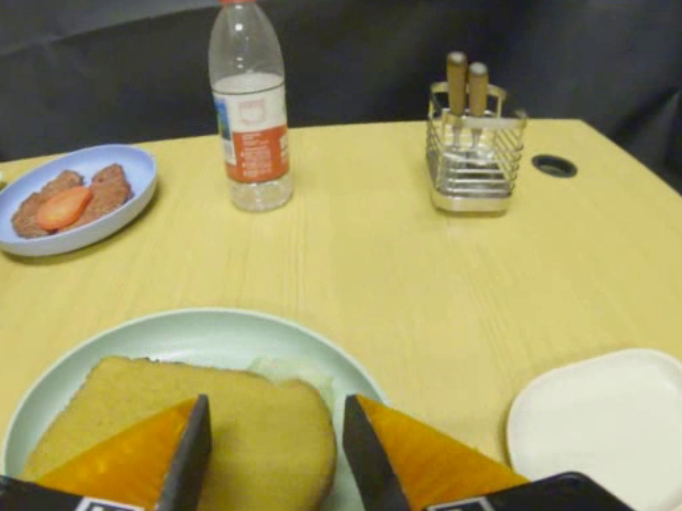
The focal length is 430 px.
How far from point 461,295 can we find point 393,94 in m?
0.506

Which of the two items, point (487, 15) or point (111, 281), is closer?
point (111, 281)

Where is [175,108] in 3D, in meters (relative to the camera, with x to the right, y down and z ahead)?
(-0.270, -0.276, 0.626)

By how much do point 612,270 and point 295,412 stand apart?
0.298 meters

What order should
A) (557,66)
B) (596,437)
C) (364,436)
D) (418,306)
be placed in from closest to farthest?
(364,436)
(596,437)
(418,306)
(557,66)

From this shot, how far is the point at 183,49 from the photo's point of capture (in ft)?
1.841

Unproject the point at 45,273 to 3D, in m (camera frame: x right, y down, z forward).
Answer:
(-0.255, 0.025, 0.308)

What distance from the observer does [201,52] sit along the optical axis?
0.571 metres

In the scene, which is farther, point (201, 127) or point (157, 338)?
point (201, 127)

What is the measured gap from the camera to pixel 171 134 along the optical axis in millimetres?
654

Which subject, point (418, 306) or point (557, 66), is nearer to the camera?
point (418, 306)

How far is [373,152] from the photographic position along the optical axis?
0.515 metres

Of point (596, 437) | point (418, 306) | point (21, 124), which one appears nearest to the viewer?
point (596, 437)

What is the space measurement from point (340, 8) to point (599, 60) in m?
0.511

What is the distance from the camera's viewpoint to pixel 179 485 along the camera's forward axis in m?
0.089

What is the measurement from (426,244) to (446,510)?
29.1 cm

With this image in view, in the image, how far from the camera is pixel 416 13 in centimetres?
57.5

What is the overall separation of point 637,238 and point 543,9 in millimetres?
523

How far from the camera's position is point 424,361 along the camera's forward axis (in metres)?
0.248

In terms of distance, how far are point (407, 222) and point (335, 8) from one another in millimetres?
443

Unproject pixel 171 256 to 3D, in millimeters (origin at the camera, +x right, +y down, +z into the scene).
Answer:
(-140, 3, 335)

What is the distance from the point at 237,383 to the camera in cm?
17.5

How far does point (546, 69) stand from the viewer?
2.124ft
